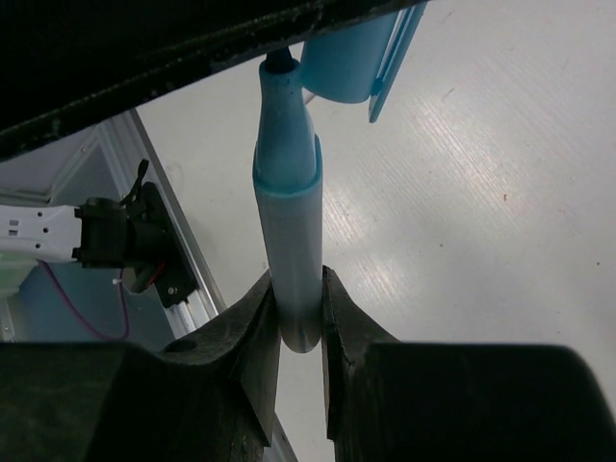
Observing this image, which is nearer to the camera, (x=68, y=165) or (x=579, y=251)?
(x=579, y=251)

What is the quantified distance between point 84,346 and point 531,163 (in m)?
0.40

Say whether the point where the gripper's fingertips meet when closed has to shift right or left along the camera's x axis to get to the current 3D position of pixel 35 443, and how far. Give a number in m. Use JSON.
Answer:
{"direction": "left", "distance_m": 0.016}

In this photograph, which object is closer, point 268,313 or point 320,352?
point 268,313

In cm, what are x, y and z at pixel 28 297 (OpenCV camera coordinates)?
(-58.5, 14.1, 76.3)

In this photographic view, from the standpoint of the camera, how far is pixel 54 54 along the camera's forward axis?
0.166 feet

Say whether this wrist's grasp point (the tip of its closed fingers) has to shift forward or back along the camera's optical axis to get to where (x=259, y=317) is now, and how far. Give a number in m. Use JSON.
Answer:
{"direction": "back", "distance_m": 0.054}

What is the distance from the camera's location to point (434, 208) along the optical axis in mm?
396

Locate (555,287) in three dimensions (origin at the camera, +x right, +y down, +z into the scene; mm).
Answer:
(217, 52, 337)

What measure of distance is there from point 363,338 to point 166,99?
25.25 inches

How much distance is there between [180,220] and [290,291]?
507mm

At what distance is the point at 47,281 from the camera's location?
73.5 cm

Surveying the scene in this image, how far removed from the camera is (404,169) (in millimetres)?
415

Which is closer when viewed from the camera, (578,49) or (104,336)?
(578,49)

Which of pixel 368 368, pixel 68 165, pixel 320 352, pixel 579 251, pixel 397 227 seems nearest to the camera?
pixel 368 368

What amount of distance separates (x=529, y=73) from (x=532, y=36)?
3.8 centimetres

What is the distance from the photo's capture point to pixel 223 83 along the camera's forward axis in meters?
0.56

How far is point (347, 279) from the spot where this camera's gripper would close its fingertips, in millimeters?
292

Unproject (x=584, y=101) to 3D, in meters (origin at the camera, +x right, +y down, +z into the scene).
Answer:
(0.245, -0.116, 0.340)

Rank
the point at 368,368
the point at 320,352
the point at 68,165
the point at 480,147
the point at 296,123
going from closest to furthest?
1. the point at 368,368
2. the point at 296,123
3. the point at 480,147
4. the point at 320,352
5. the point at 68,165

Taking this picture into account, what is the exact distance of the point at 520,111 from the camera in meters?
0.36

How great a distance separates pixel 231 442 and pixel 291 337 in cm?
5.9

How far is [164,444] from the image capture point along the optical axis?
0.137 feet

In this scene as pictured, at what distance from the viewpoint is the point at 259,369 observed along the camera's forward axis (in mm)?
84

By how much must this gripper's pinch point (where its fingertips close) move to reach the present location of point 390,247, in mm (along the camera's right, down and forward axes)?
(87, 2, 265)

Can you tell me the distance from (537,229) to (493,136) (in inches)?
3.97

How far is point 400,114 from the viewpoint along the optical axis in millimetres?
423
